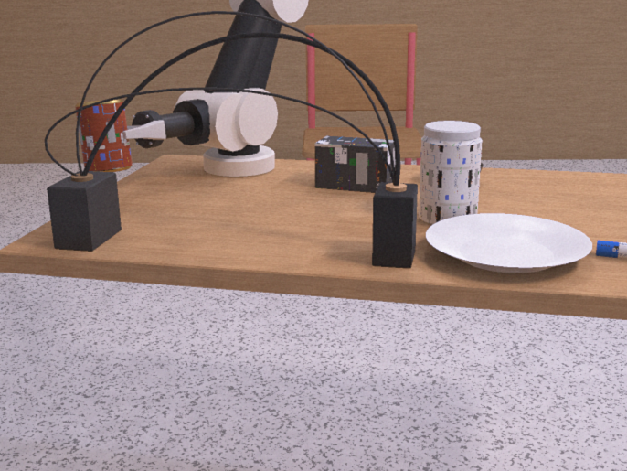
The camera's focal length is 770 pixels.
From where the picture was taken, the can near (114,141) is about 120.3 centimetres away.
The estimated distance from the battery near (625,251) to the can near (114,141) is 76.0 centimetres.
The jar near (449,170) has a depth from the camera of 110.3 centimetres.
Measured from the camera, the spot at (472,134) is 109.7 centimetres away.
